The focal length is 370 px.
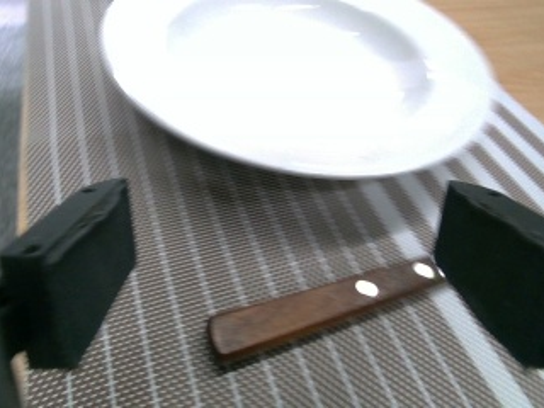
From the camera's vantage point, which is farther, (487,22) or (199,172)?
(487,22)

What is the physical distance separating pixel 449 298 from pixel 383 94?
0.416 feet

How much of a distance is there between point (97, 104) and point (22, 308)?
16.3 cm

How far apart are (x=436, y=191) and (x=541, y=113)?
0.418ft

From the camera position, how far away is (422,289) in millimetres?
153

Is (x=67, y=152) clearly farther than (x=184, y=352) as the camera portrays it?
Yes

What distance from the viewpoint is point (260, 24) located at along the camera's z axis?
0.251 metres

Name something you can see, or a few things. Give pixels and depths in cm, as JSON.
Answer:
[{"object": "knife handle", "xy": [322, 305], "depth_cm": 13.7}]

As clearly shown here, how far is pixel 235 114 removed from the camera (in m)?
0.202

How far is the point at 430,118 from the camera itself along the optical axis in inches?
7.32

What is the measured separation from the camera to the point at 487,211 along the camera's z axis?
8.2 centimetres

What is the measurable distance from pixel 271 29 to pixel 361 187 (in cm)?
13.6

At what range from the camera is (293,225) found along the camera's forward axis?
0.169m

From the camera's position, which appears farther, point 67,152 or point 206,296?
point 67,152

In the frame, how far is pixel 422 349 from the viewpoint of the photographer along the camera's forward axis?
0.467ft

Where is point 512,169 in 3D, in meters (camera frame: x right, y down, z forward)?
(0.138, -0.020, 0.215)

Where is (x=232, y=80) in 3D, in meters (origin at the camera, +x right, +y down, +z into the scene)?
(-0.024, -0.074, 0.220)

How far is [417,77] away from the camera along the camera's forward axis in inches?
8.62
